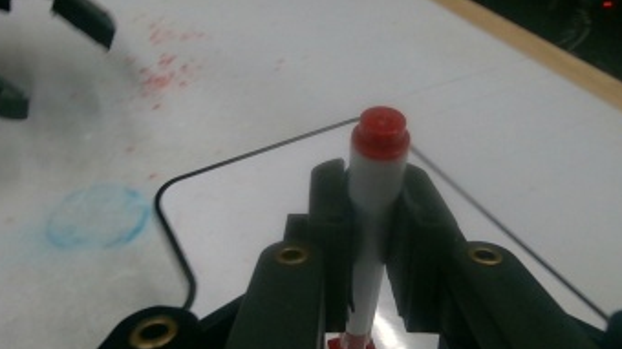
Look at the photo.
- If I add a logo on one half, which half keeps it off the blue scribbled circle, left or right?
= right
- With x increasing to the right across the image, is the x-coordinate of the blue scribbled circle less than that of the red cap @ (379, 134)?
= yes
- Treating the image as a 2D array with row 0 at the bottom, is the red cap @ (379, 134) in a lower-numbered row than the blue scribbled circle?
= no
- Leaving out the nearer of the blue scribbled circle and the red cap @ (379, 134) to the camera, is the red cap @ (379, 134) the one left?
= no
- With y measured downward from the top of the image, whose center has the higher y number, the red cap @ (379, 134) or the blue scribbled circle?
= the blue scribbled circle
